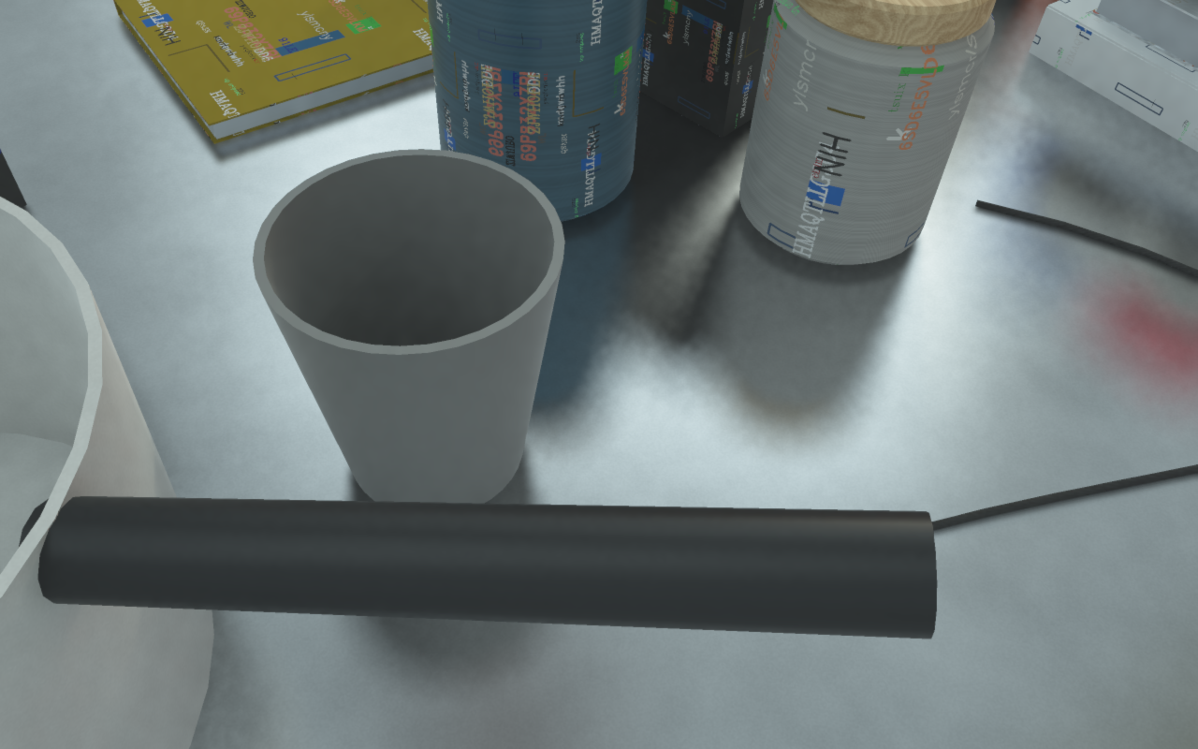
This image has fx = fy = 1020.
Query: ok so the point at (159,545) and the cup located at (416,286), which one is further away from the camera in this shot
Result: cup located at (416,286)
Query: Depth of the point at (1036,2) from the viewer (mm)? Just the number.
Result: 590
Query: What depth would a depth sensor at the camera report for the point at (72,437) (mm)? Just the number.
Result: 344
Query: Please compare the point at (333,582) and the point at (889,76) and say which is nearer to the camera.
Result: point at (333,582)
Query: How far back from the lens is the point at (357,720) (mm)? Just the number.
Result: 294
